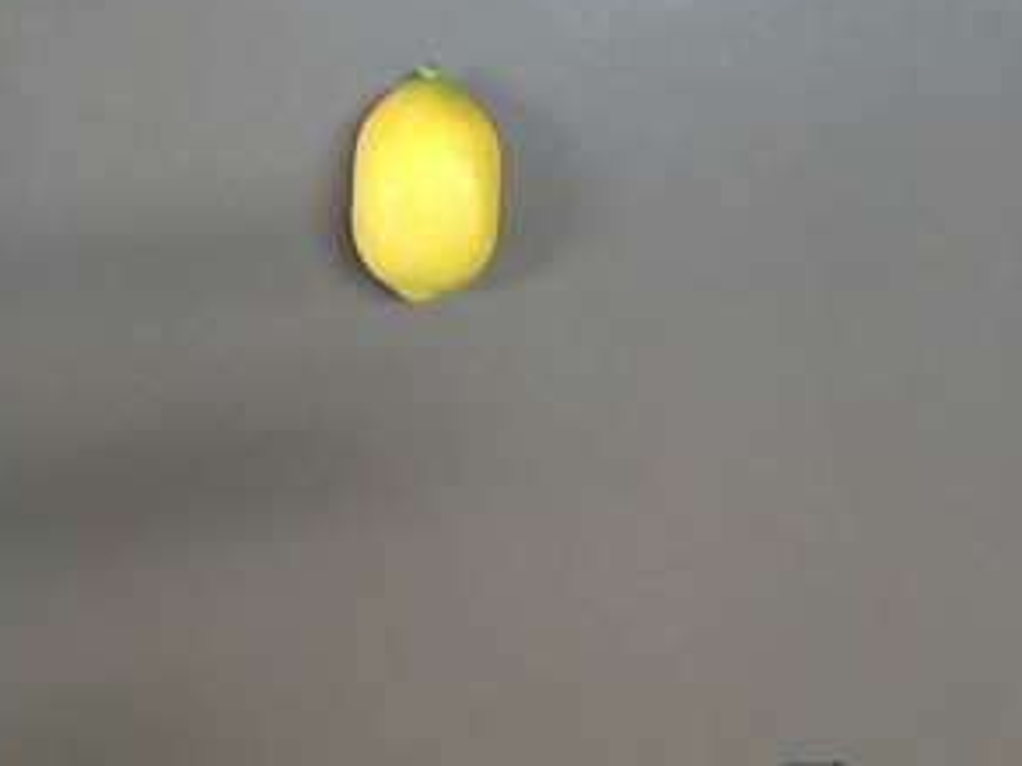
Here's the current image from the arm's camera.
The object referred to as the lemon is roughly 9 cm long.
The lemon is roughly 6 cm across.
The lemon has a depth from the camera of 52 cm.
